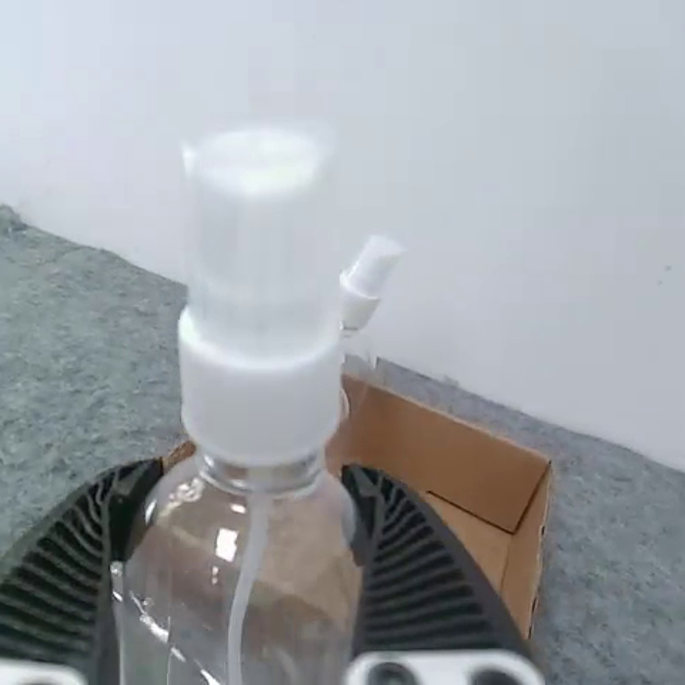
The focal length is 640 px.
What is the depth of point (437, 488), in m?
0.376
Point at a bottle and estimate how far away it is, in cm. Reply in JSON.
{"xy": [237, 578], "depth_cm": 9.5}
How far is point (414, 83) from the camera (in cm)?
42.9
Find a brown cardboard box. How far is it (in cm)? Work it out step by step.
Pixel: (484, 484)
Edge pixels: (365, 399), (540, 550)
Size in pixels = √((540 - 365)² + (550 - 399)²) = 231 px
Actual size ≈ 12.1 cm
Depth = focal length × actual size / size in pixels = 640 × 12.1 / 231 = 33.5 cm
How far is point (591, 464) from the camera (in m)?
0.451
